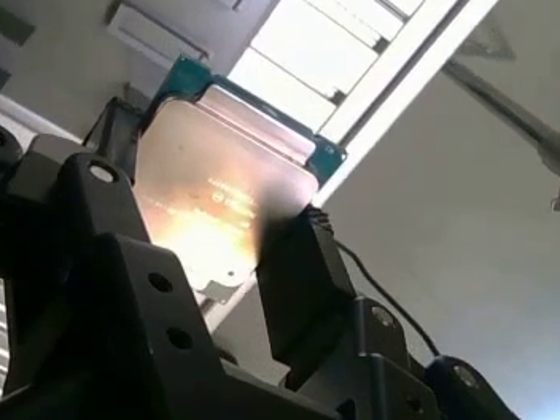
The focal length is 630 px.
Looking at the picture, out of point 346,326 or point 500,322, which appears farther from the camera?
point 500,322

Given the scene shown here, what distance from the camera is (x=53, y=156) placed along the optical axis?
0.112 m

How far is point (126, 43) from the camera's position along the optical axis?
0.351m

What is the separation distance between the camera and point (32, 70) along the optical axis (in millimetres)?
351

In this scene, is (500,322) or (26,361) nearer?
(26,361)

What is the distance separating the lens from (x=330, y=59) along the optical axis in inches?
15.18

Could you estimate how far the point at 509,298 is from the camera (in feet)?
5.342

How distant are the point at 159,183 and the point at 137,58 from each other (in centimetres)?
23.9

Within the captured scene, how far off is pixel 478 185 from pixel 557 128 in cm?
19.8

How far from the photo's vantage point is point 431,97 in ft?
4.342

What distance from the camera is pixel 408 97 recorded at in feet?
1.327

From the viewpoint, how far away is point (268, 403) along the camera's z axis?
3.35 inches

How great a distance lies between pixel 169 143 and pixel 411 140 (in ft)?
4.186

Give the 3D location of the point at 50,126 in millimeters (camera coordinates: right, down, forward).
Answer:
(-143, -52, 377)

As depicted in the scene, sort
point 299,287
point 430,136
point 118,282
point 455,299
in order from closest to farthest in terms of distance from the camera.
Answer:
point 118,282, point 299,287, point 430,136, point 455,299

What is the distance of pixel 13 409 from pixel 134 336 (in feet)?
0.052

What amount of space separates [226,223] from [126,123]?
0.033 metres

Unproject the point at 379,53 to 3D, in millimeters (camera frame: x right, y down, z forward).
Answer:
(59, -95, 390)

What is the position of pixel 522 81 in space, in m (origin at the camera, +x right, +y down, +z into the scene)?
(0.488, -0.262, 1.350)

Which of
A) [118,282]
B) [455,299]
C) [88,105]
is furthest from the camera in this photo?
[455,299]

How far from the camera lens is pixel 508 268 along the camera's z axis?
5.172 ft

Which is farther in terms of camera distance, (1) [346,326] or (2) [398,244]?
(2) [398,244]

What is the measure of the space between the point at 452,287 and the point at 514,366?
339 mm
